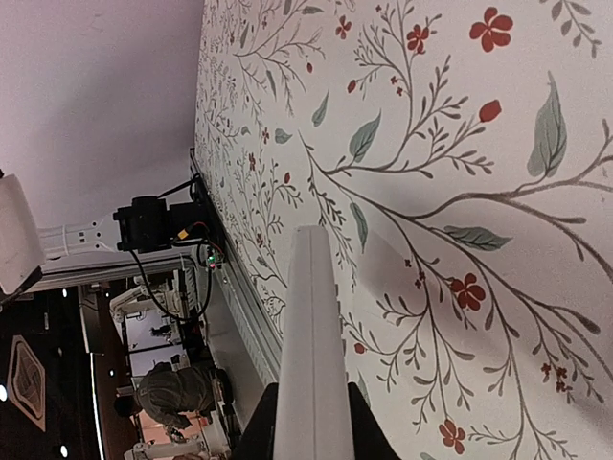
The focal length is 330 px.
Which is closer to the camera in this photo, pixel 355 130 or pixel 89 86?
pixel 355 130

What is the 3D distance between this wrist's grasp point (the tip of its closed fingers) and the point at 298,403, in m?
0.033

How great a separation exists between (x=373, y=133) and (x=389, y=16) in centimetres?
5.8

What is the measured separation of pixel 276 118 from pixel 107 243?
0.353 meters

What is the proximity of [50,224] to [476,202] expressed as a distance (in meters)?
0.840

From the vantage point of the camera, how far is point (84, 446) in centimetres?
324.4

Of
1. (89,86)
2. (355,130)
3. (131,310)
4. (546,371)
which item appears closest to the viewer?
(546,371)

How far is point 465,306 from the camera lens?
115 mm

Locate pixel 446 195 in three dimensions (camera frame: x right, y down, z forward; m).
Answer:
(0.053, -0.013, 0.118)

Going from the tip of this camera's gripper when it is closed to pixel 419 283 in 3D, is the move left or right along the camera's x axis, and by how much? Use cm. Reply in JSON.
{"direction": "right", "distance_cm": 4.8}

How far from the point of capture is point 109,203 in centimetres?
65.8

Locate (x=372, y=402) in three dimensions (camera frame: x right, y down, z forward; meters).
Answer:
(0.039, 0.107, 0.180)

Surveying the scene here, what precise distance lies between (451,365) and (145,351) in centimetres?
428.7

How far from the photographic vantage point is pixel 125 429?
3352mm

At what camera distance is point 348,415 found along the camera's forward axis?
6.1 cm

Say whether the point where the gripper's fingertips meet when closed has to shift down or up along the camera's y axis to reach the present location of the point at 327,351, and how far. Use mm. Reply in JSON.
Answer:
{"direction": "up", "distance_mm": 22}

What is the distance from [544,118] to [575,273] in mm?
47

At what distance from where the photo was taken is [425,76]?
11.6cm

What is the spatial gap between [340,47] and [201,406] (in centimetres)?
278.4

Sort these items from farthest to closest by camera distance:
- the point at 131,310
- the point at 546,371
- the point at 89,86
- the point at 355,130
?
the point at 131,310 → the point at 89,86 → the point at 355,130 → the point at 546,371

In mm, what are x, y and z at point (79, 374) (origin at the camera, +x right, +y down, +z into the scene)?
(-3591, 2281, 3899)

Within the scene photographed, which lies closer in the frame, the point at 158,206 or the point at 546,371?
the point at 546,371

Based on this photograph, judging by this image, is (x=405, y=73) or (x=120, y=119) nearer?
(x=405, y=73)

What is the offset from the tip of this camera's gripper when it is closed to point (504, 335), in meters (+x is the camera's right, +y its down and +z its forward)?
(0.069, -0.014, 0.006)

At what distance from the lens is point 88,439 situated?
10.950ft

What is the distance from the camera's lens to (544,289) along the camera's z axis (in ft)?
0.277

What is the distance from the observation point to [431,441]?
13.5 cm
